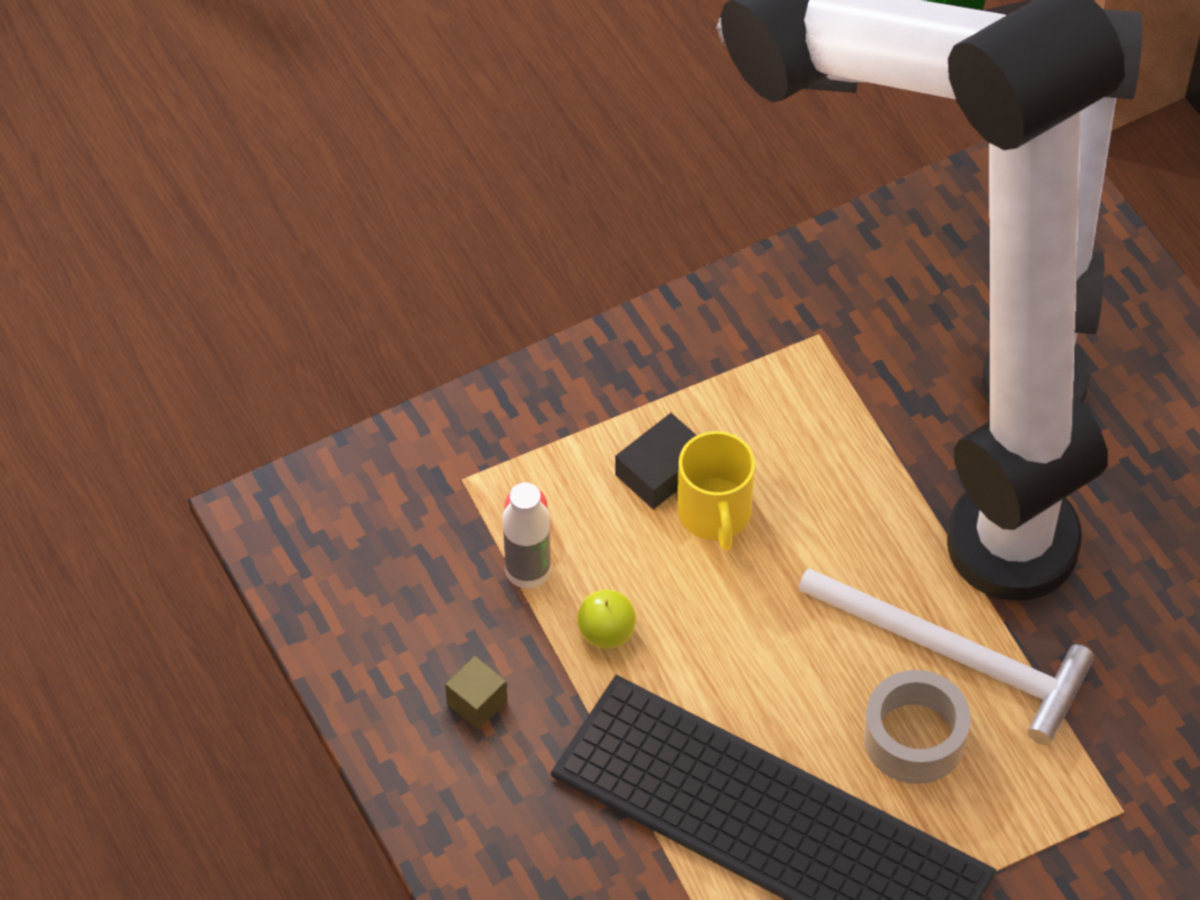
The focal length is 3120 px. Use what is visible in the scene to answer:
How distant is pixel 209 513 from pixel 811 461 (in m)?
0.645

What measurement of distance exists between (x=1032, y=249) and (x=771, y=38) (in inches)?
12.13

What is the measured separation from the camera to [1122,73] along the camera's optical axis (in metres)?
2.734

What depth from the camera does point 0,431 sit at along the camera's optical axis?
13.920ft

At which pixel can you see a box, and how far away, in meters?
[654,460], 3.305 meters

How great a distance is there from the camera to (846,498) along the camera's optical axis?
130.89 inches

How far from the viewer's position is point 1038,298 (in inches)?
114.62

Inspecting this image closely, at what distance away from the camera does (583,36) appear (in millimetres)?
4619

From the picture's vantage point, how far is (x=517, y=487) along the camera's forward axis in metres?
3.163

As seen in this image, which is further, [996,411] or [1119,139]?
[1119,139]

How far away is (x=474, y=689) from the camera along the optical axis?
10.348 feet

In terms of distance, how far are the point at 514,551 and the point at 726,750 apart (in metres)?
0.300

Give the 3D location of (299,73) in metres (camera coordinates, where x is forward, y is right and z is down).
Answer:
(4.582, -0.441, -0.552)

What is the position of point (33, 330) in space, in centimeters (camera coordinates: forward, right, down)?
(433.4, -78.6, -16.6)

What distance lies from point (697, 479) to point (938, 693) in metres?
0.365

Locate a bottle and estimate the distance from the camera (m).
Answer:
[526, 538], 3.181 m

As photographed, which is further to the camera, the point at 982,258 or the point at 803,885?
the point at 982,258

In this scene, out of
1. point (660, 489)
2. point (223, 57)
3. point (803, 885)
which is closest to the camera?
point (803, 885)

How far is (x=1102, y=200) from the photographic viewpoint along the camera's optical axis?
139.49 inches
